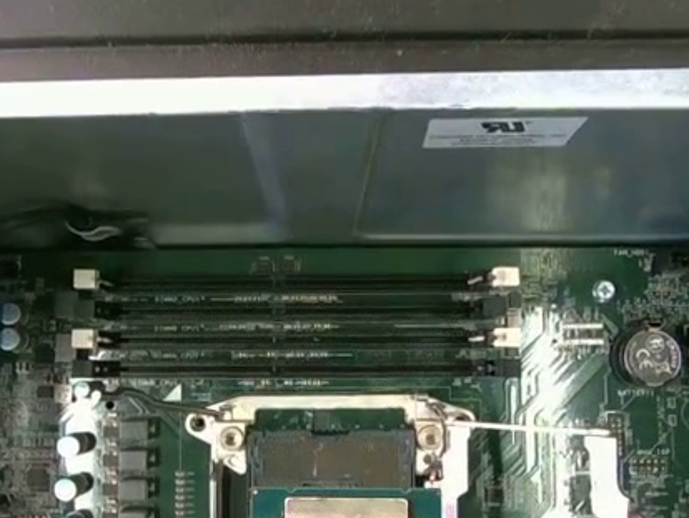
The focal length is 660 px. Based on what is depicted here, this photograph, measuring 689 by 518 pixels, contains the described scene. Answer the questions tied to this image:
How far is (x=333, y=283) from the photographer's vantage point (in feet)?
0.780

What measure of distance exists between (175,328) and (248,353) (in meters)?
0.028

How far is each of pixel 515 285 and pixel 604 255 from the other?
4.3 centimetres

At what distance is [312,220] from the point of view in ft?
0.683

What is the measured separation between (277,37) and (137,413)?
171mm

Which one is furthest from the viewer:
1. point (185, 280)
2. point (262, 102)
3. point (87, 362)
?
point (185, 280)

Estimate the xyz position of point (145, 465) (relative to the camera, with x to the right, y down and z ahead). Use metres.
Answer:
(-0.069, 0.071, 0.219)

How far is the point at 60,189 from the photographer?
0.580ft

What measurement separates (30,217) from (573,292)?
18.5cm

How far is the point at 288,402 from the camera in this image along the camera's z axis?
0.230 m

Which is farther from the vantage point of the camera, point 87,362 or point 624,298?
point 624,298

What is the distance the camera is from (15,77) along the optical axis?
9.3 centimetres

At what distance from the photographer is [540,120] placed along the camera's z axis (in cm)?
13.1

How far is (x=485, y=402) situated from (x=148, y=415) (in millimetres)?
120

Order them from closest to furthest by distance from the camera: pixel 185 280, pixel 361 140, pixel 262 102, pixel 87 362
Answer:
pixel 262 102 → pixel 361 140 → pixel 87 362 → pixel 185 280

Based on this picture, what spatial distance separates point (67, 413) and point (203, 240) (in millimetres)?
80

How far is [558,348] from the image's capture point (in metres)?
0.238

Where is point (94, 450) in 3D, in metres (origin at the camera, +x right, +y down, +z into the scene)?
(-0.090, 0.068, 0.226)

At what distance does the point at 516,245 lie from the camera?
24.5 centimetres

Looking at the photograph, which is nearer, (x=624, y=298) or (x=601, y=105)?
(x=601, y=105)

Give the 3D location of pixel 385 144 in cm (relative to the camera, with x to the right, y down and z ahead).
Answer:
(0.8, -2.4, 14.2)

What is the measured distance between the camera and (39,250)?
9.39 inches

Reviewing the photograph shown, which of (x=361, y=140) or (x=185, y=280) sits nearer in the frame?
(x=361, y=140)
